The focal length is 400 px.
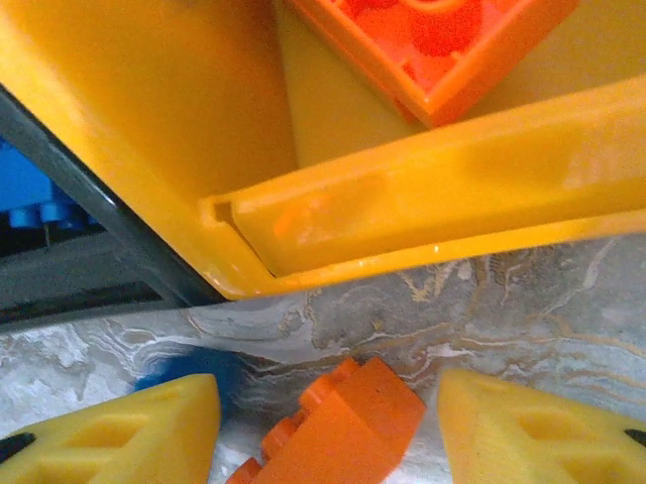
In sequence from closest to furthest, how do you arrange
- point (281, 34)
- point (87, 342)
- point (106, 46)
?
point (106, 46)
point (281, 34)
point (87, 342)

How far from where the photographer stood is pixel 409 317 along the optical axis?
108 millimetres

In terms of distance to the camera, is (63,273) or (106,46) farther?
(63,273)

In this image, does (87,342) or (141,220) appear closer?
(141,220)

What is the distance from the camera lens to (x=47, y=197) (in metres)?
0.12

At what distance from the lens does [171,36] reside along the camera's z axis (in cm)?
7.4

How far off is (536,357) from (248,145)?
0.283 ft

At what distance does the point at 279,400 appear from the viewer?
0.12 meters

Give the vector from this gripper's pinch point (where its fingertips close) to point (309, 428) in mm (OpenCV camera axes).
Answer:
(-4, 4, -9)

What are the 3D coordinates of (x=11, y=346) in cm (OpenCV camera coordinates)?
(-14.2, 4.7, 17.7)

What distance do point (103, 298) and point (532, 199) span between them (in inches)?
4.15

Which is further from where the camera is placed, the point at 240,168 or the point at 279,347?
the point at 279,347

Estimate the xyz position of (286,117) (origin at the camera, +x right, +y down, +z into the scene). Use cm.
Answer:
(-1.1, -3.6, 11.4)

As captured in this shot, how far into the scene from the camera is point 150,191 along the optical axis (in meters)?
0.07

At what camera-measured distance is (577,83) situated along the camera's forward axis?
3.50 inches

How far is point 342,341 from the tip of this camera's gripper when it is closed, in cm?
2.3

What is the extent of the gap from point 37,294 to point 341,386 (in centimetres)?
9.2

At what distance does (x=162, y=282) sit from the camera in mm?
90

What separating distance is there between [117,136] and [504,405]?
8.0cm

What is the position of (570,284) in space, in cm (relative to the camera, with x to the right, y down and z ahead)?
(5.8, 1.0, 9.3)

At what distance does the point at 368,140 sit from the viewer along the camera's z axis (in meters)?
0.11

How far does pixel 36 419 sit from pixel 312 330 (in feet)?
0.46

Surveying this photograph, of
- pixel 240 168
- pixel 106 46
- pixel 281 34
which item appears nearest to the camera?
pixel 106 46

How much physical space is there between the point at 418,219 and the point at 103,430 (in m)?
0.07

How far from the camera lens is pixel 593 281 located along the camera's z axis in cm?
9.1

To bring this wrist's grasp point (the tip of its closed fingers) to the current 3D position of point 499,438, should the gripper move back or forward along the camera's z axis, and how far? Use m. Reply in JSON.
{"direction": "back", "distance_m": 0.030}

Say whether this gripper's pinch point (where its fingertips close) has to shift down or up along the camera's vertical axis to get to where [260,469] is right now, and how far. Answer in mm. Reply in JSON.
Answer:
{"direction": "down", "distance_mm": 21}
